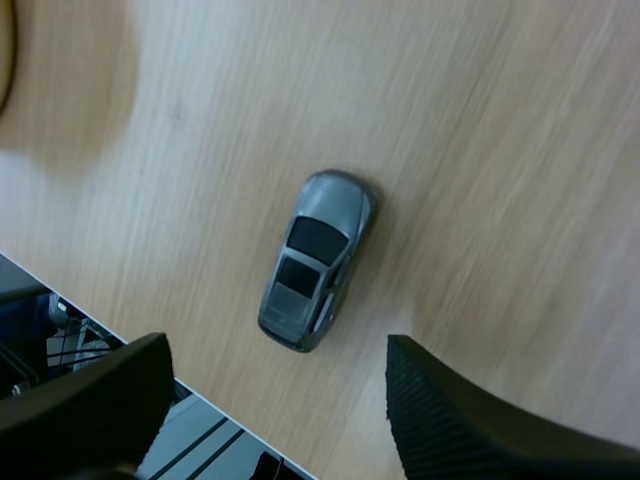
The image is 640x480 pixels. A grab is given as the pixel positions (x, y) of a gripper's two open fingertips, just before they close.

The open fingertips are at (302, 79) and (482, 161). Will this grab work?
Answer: No

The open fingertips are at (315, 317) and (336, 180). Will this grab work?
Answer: No

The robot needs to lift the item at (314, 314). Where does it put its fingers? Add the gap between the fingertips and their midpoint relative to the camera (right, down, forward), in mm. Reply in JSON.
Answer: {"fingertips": [[270, 238], [382, 287]], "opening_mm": 48, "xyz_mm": [0, 7, 146]}

